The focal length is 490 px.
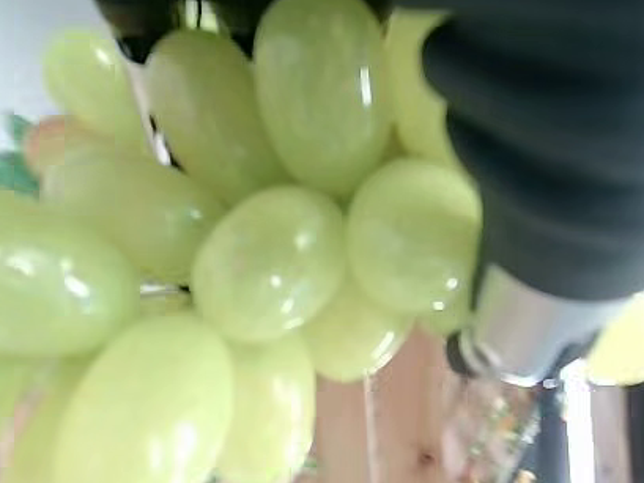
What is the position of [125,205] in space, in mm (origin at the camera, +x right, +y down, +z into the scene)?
(-36, -6, 92)

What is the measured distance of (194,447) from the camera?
2.83 inches

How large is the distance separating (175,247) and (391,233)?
40 mm

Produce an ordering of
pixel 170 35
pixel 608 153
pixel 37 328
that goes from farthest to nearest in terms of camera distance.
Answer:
1. pixel 170 35
2. pixel 37 328
3. pixel 608 153

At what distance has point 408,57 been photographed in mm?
88

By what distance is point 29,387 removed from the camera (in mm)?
81

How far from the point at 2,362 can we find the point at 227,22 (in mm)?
72

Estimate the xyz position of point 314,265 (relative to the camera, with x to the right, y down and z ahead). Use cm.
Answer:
(-0.1, 0.4, 8.3)

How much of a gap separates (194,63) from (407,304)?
5.8 cm

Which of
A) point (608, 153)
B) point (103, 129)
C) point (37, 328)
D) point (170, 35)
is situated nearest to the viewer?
point (608, 153)

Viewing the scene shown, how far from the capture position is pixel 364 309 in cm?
9.7

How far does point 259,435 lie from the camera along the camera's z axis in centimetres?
8.6

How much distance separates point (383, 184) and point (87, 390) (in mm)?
59

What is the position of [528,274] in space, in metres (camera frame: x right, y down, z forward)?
(0.028, 0.005, 0.066)

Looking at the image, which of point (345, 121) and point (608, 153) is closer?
point (608, 153)

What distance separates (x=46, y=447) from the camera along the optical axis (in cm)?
7.9

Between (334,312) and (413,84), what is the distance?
0.044m

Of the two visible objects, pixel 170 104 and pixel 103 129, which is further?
pixel 103 129

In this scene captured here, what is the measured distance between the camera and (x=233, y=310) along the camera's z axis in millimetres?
81

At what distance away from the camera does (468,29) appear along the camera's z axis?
0.184ft

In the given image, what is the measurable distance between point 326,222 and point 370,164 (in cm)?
1.5

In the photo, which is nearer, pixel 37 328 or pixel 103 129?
pixel 37 328

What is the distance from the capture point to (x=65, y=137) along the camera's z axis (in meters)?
0.148
